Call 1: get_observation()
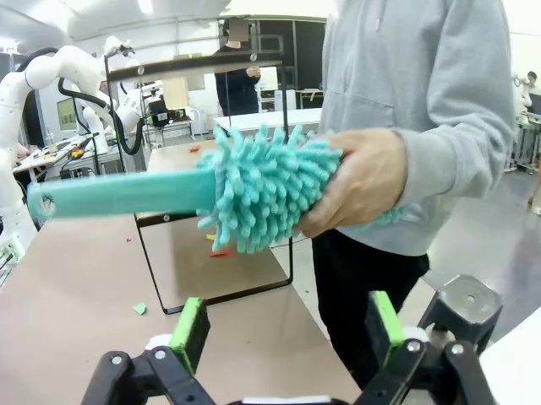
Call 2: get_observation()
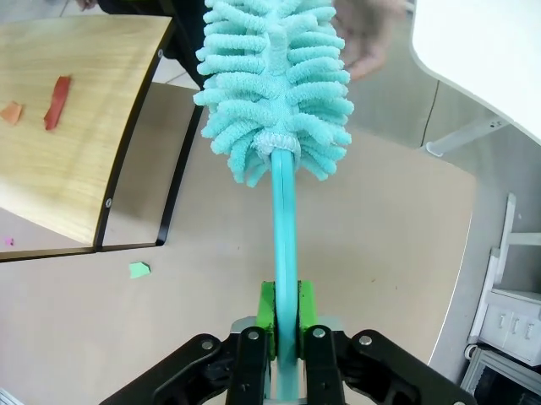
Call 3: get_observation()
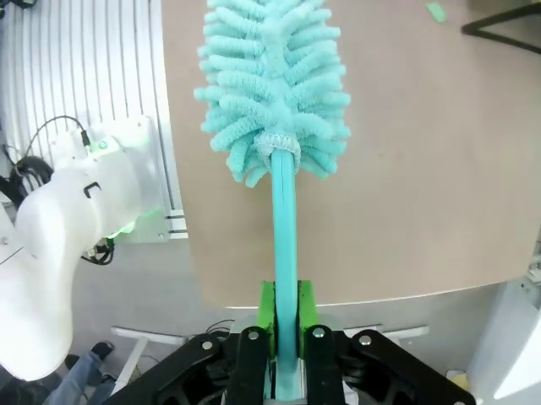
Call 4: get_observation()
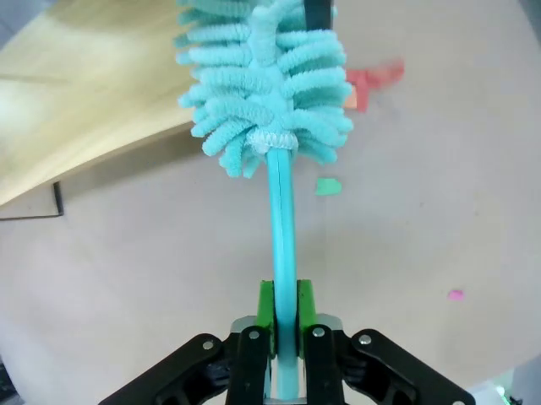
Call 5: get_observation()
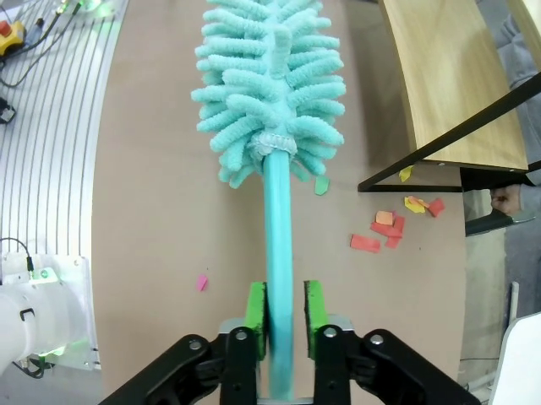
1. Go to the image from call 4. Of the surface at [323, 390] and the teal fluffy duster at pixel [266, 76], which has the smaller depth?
The surface at [323, 390]
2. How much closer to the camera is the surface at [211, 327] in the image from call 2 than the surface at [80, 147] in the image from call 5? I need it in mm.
186 millimeters
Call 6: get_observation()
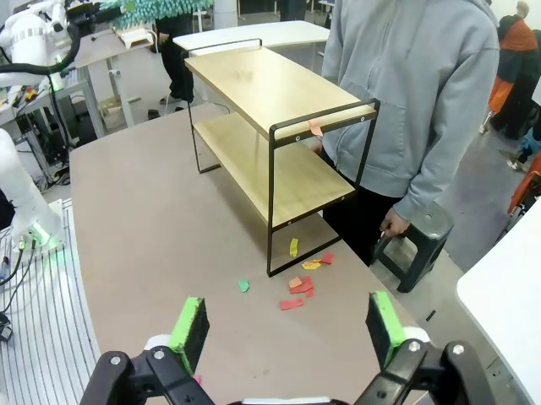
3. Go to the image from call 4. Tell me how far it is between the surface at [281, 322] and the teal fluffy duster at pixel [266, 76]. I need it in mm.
103 millimeters
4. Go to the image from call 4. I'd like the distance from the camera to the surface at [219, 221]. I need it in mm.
362 millimeters
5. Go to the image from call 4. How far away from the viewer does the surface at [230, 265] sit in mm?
363 millimeters
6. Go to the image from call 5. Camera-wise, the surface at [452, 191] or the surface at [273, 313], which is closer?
The surface at [273, 313]
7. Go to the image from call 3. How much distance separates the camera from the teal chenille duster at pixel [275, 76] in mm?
119 millimeters
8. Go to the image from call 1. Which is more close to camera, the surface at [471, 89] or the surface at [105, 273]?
The surface at [471, 89]
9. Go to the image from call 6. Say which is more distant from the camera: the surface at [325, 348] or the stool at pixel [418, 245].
The stool at pixel [418, 245]
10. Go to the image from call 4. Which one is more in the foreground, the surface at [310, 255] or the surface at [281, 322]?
The surface at [281, 322]
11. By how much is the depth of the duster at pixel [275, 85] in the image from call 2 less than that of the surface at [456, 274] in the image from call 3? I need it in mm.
301 millimeters
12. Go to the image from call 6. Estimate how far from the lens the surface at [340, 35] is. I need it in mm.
750 millimeters
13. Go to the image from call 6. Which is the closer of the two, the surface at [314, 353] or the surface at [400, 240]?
The surface at [314, 353]
